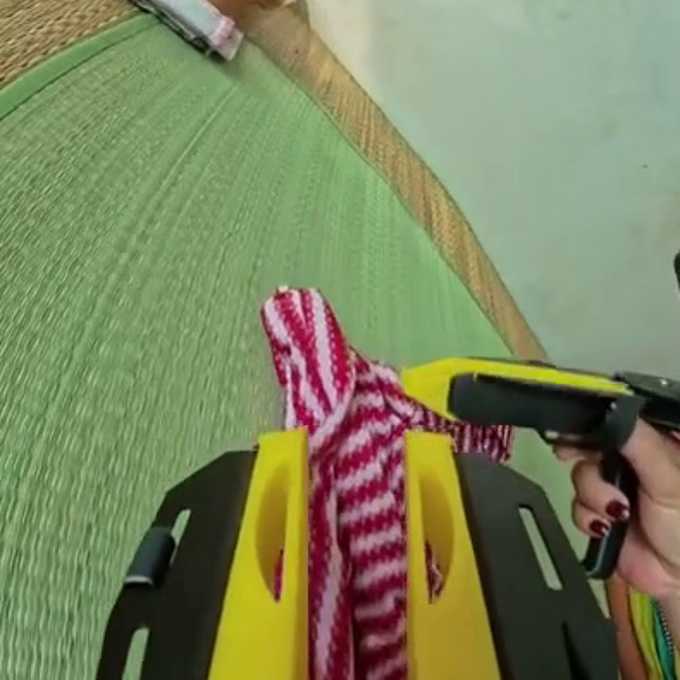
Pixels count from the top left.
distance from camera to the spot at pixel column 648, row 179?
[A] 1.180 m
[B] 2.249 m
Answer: A
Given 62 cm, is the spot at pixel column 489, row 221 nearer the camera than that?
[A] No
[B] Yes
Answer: A
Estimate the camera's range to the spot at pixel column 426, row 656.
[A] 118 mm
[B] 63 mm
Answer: B
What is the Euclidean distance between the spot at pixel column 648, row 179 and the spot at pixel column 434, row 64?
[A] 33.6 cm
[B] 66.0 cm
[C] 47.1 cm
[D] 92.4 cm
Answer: B
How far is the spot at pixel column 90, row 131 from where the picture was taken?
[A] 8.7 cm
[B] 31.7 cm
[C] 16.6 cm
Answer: B
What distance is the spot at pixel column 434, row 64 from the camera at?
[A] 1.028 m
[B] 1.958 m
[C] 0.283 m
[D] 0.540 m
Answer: A
